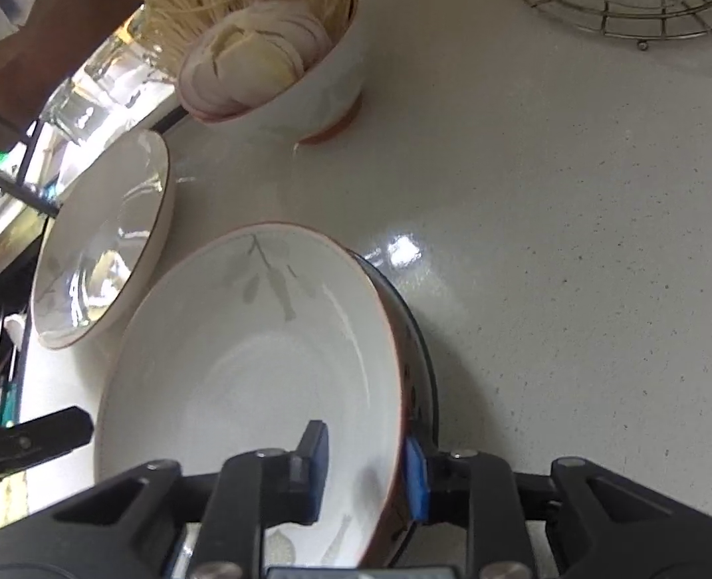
Estimate, in the real 3D scene, the distance from the white bowl @ (x=302, y=97) to pixel (x=74, y=176).
1. 724 mm 2. 365 mm 3. 514 mm
2. 365 mm
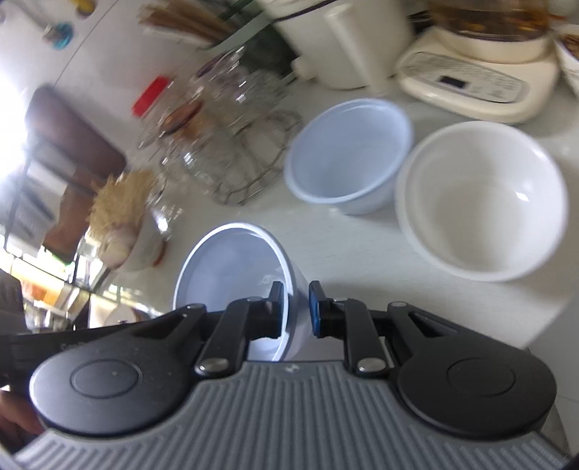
Estimate, in the real 3D scene, the distance from the white ceramic bowl @ (x=481, y=199) to pixel (x=339, y=392).
1. 132 mm 2. 198 mm 3. 299 mm
2. 198 mm
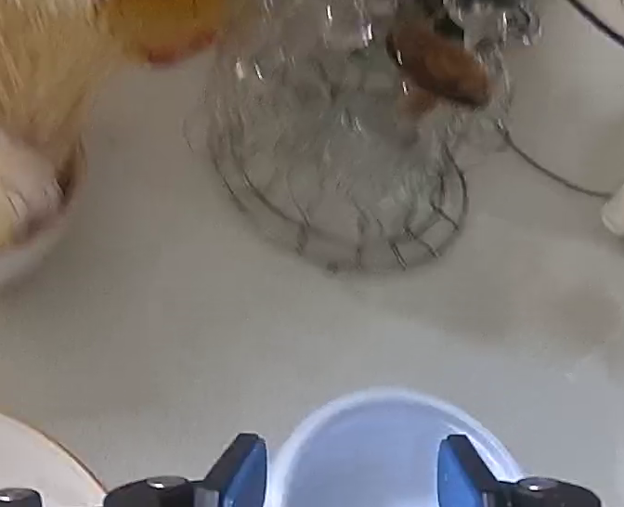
Estimate, in the real 3D scene, the distance from pixel (x=365, y=336) to pixel (x=64, y=278).
1. 286 mm 2. 98 mm 3. 167 mm 4. 490 mm
3. 167 mm
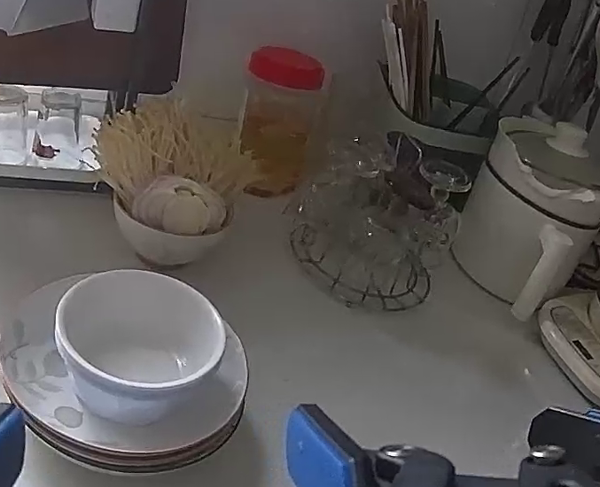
Estimate, in the real 3D scene, the distance from the jar @ (x=284, y=116) to the pale counter @ (x=381, y=364).
1. 327 mm 2. 500 mm
1. 327 mm
